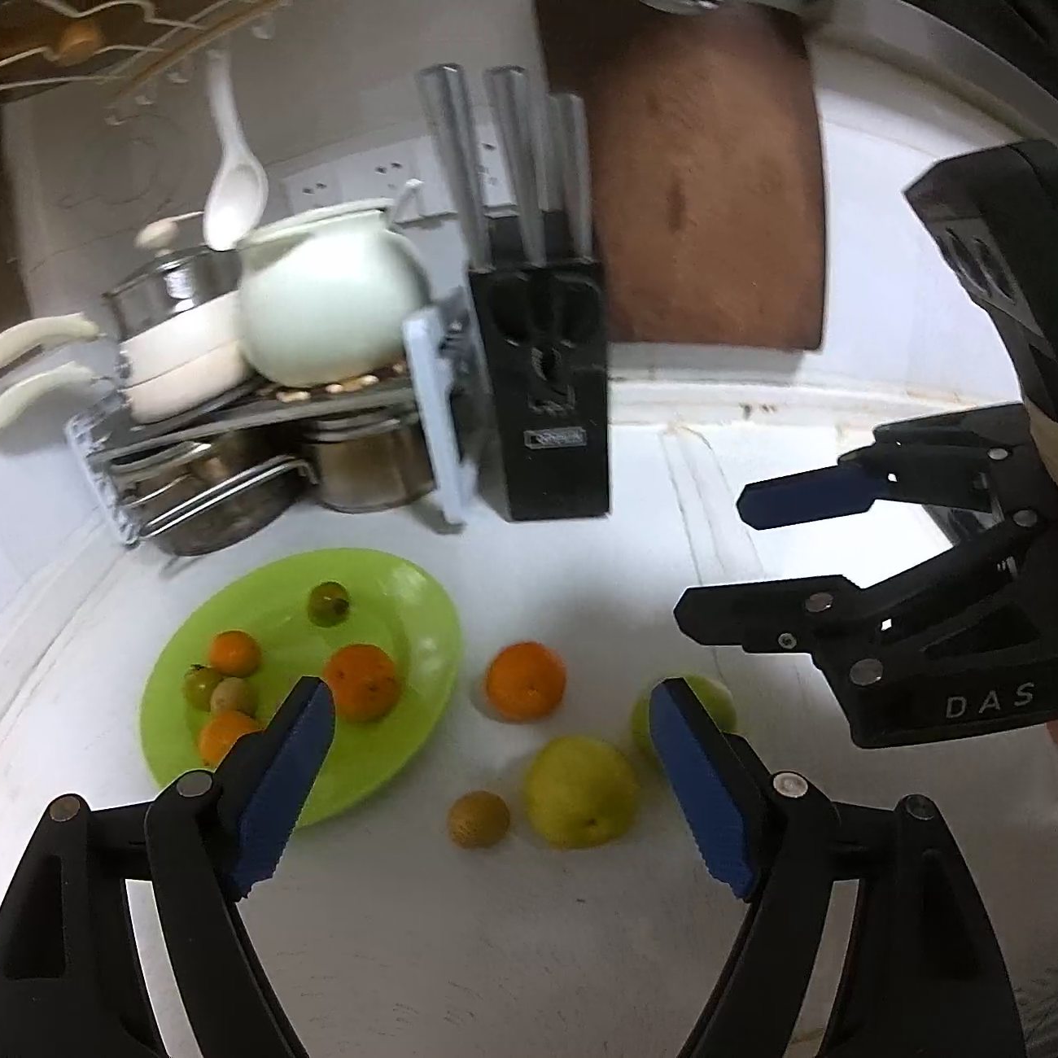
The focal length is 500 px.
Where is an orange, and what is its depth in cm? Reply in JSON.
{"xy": [526, 677], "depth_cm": 23.7}
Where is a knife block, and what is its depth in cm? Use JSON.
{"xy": [539, 317], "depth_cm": 28.5}
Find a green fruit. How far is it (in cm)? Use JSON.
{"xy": [580, 788], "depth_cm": 17.6}
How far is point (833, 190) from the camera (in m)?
0.319
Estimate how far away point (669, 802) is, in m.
0.203
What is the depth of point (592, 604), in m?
0.316
